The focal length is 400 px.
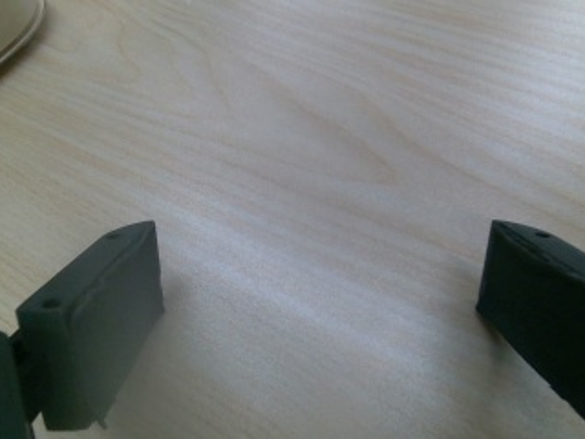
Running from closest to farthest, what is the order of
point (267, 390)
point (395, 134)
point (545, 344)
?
point (545, 344) → point (267, 390) → point (395, 134)

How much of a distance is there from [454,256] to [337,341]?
0.046 m

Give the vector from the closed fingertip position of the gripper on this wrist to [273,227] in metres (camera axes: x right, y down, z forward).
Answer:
(-0.014, -0.004, 0.021)

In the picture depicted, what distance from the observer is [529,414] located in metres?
0.106

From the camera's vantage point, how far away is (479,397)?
10.8 centimetres

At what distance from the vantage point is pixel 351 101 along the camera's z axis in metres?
0.157

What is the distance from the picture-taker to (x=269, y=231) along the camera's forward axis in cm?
13.3

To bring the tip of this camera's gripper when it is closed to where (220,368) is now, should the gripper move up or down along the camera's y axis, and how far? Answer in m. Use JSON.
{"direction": "down", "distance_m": 0.036}

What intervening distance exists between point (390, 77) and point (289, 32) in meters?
0.051

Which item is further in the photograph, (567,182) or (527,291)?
(567,182)

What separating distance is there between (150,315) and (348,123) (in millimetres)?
98

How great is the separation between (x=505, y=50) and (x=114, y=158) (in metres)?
0.165

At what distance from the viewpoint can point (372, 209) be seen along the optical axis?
0.135 metres

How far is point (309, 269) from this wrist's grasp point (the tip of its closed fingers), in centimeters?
1.6

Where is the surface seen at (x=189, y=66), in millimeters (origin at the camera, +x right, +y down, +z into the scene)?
(-45, -66, 171)

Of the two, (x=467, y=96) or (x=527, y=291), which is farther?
(x=467, y=96)

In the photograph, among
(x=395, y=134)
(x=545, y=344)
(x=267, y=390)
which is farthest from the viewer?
(x=395, y=134)

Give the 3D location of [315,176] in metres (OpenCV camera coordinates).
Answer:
(0.008, -0.015, 0.142)

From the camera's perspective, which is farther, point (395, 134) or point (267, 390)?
point (395, 134)

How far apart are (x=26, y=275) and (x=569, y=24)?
9.29 inches

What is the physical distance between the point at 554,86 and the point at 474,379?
0.388 feet

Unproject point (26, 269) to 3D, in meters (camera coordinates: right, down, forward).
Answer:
(-0.091, 0.017, 0.133)

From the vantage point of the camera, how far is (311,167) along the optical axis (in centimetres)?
14.4

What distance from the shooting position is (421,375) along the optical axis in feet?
0.363

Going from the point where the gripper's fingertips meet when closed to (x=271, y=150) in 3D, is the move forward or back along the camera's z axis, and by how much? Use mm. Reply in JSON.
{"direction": "forward", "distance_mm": 35}

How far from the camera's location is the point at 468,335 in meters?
0.115

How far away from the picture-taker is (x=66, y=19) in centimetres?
19.2
